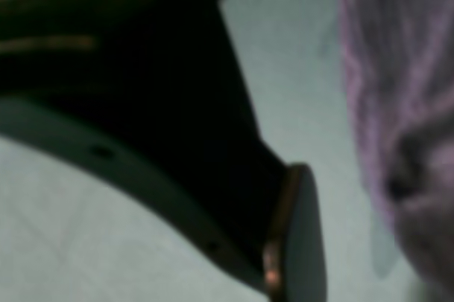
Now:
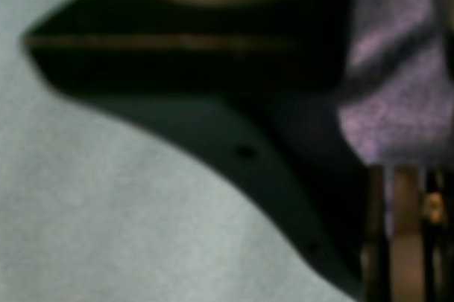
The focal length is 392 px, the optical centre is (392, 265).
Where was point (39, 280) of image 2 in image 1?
out of view
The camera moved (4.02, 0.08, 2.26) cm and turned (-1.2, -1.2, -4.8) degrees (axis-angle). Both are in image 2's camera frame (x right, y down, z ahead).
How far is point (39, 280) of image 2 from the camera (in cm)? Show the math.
Same point in image 1: out of view, so can't triangulate
Estimated depth ~ 13.5 cm
